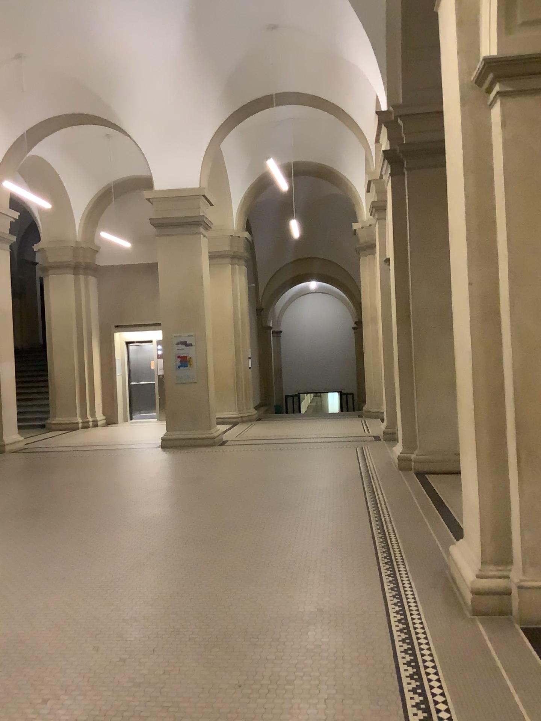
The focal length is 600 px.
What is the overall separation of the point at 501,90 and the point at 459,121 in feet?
1.01

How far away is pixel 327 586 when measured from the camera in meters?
3.99

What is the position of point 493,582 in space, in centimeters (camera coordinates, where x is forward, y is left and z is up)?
(353, -132, -136)

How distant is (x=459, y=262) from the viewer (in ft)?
12.1

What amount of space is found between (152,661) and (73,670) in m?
0.40

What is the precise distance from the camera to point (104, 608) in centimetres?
380

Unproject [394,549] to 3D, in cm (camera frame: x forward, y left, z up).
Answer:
(457, -96, -150)

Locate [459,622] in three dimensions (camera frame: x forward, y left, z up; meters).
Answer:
(3.38, -1.08, -1.53)

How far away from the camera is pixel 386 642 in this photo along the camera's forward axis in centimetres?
319

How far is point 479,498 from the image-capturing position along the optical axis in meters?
3.63

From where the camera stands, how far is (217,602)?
381 cm

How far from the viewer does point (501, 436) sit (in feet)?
11.8

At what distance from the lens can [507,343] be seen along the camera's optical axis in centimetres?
352

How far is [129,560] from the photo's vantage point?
15.3 ft

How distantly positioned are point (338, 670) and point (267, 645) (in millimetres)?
451
